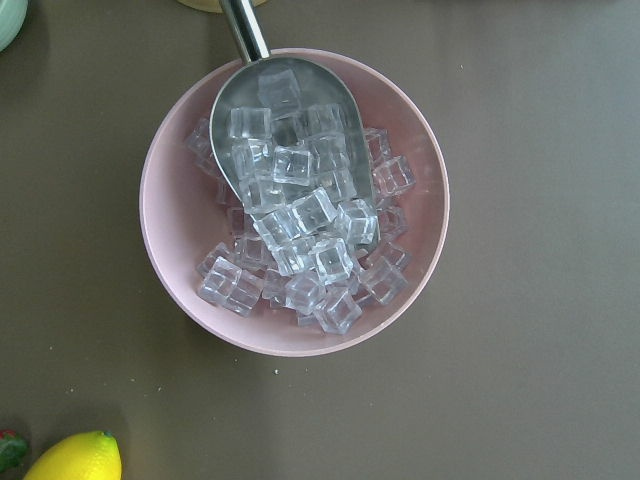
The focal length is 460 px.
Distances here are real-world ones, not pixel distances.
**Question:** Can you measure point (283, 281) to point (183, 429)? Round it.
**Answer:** ~17 cm

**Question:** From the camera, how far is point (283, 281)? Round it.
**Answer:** ~33 cm

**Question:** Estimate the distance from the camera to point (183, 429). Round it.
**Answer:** ~39 cm

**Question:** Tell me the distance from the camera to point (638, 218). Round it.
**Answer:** ~40 cm

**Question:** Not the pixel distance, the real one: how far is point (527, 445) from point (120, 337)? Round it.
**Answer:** ~36 cm

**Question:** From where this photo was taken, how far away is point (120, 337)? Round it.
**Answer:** ~39 cm

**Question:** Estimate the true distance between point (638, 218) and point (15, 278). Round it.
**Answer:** ~54 cm

